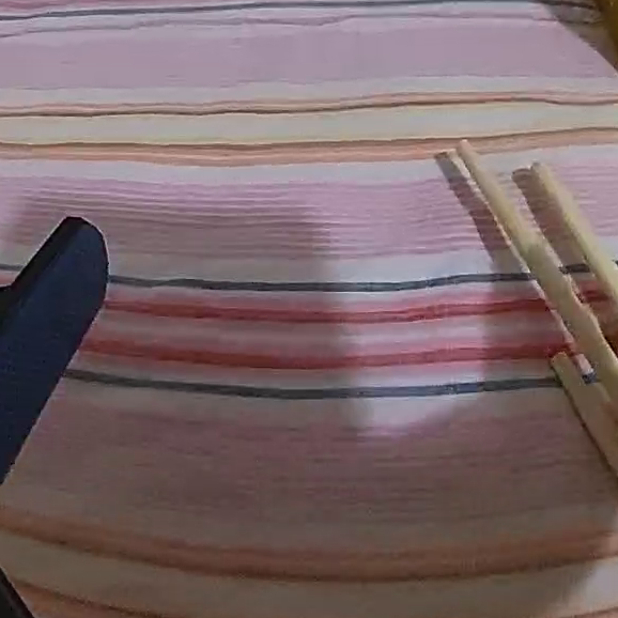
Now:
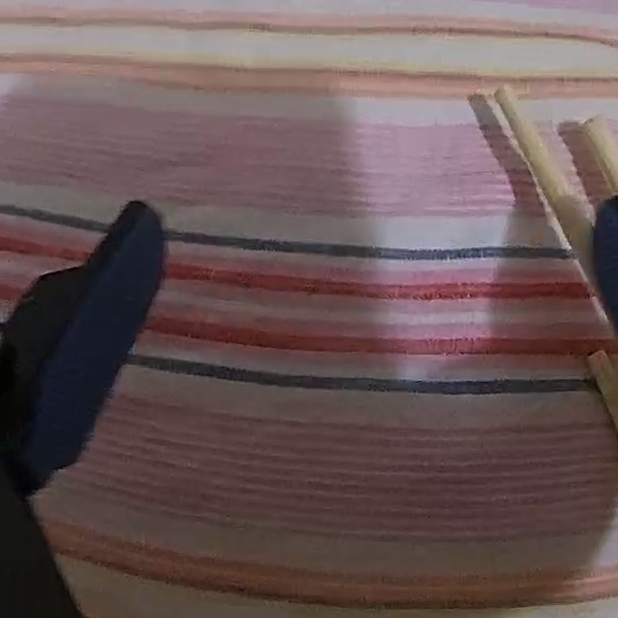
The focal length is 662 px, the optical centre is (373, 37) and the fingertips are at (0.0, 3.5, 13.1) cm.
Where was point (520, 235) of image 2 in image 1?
[485, 264]
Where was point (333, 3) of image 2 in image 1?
[314, 88]
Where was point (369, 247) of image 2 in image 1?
[357, 283]
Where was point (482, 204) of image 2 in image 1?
[451, 242]
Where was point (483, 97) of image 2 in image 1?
[447, 155]
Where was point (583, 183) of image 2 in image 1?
[536, 218]
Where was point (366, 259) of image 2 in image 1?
[354, 292]
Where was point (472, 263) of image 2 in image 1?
[445, 289]
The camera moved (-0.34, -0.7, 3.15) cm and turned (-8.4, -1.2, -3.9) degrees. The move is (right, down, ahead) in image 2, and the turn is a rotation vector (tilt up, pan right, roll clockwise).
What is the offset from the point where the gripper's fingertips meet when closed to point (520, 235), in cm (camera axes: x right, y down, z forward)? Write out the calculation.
Same point in image 1: (485, 264)
Lens distortion: large, but it has little effect on this depth
Corrected for the turn = (485, 264) rotated by (8.4, 1.2, 3.9) degrees = (483, 168)
Parallax in y = 168 - 235 = -67 px
Pixels from centre = 168 - 37 = 131 px
Depth = (focal length * move down - pixels from centre * move ahead) / parallax = (662 * (-0.7) - 131 * 3.15) / (-67) = (-463.4 - 412.65) / (-67) = -876.05 / (-67) = 13.1 cm
Right of the camera: about 3.1 cm
Down from the camera: about 4.1 cm
Offset = (right, down, depth) - fingertips = (3.1, 4.1, 13.1) - (0.0, 3.5, 13.1) = (3.1, 0.6, 0.0) cm
Between the fingers? maybe
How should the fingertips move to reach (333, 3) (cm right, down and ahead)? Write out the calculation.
Same point in image 1: (314, 88)
Lens distortion: small
Corrected for the turn = (314, 88) rotated by (8.4, 1.2, 3.9) degrees = (328, -13)
Parallax in y = -13 - 3 = -16 px
Pixels from centre = -13 - 37 = -50 px
Depth = (focal length * move down - pixels from centre * move ahead) / parallax = (662 * (-0.7) - (-50) * 3.15) / (-16) = (-463.4 - (-157.5)) / (-16) = -305.9 / (-16) = 19.1 cm
Right of the camera = (x - centre x) * depth / focal length = (333 - 373) * 19.1 / 662 = -1.2 cm
Down from the camera = (y - centre y) * depth / focal length = (3 - 37) * 19.1 / 662 = -1.0 cm
Offset = (right, down, depth) - fingertips = (-1.2, -1.0, 19.1) - (0.0, 3.5, 13.1) = (-1.2, -4.5, 6.0) cm
Between the fingers? no
